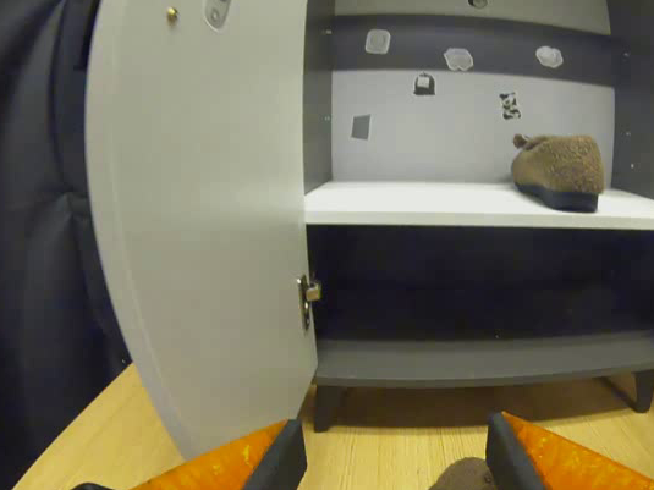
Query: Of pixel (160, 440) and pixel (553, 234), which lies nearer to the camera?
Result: pixel (160, 440)
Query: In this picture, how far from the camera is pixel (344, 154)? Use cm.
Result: 70.1 centimeters
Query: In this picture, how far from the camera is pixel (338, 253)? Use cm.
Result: 68.7 centimeters
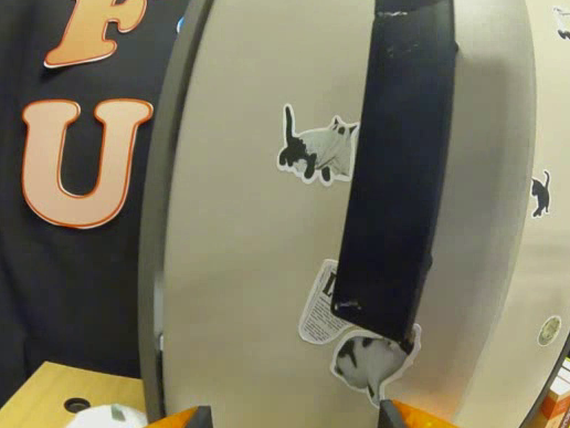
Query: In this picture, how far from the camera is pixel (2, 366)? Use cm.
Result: 61.3 centimeters
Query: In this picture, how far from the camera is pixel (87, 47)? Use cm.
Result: 64.6 centimeters
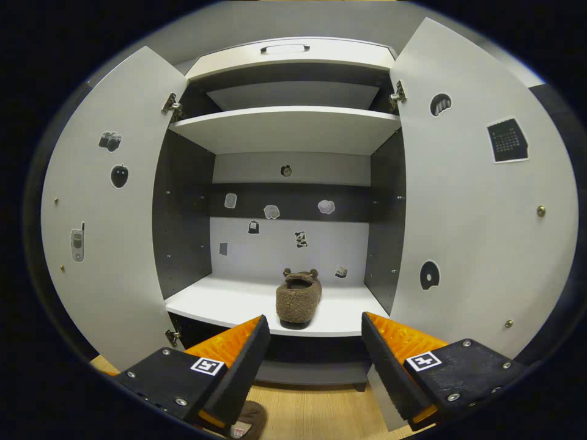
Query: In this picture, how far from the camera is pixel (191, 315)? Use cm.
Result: 33.9 centimeters
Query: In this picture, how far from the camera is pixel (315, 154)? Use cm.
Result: 60.7 centimeters
